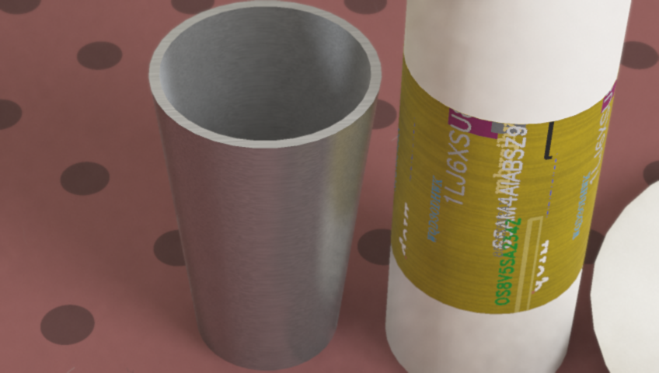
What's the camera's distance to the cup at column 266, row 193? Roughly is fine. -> The camera is separated from the cup at column 266, row 193 by 0.46 m.
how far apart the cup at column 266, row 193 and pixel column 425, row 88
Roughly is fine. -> A straight line from the cup at column 266, row 193 to pixel column 425, row 88 would be 0.05 m long.
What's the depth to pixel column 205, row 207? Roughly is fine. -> The photo places pixel column 205, row 207 at a depth of 0.47 m.
